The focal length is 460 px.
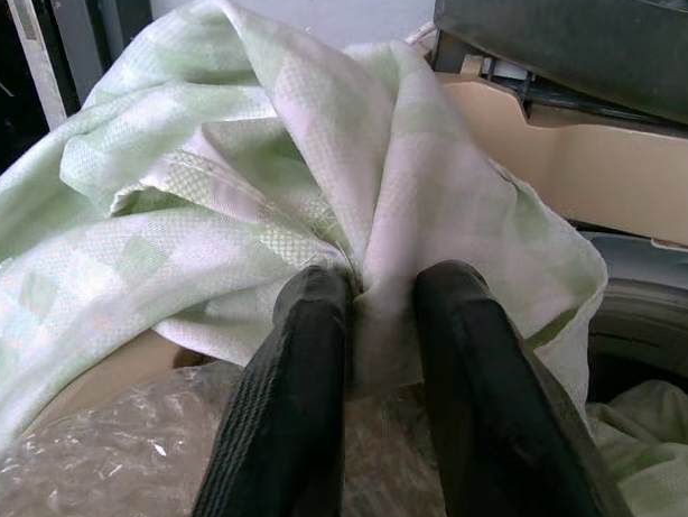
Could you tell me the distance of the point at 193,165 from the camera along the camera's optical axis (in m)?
0.111

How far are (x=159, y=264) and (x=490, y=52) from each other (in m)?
0.235

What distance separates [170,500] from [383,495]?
43 mm

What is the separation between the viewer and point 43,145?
0.147 m

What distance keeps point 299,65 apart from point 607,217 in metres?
0.256

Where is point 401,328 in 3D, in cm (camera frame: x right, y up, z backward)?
(1.1, -1.4, -9.0)

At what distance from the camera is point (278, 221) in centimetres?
10.7

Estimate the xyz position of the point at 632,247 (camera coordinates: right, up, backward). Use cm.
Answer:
(18.9, 0.7, -29.6)

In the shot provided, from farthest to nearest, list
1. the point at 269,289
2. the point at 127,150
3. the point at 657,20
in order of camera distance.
the point at 657,20, the point at 127,150, the point at 269,289

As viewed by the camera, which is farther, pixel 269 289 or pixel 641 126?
pixel 641 126

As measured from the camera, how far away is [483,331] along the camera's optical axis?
0.069 meters

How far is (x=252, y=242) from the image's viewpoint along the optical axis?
4.28 inches

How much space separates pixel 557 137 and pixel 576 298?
0.545 ft

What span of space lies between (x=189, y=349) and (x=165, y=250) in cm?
2.7

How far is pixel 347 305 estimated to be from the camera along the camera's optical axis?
84 millimetres

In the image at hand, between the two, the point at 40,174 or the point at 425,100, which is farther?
the point at 40,174

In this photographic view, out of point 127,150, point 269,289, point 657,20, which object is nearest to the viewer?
point 269,289

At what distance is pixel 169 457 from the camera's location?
0.316 ft

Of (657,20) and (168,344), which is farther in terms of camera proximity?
(657,20)

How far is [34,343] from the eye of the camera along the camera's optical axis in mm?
137

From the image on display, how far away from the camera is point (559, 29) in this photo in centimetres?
24.6

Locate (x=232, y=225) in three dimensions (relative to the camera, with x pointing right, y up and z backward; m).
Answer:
(-0.027, 0.008, -0.112)

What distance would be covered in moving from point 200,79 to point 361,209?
0.239 ft
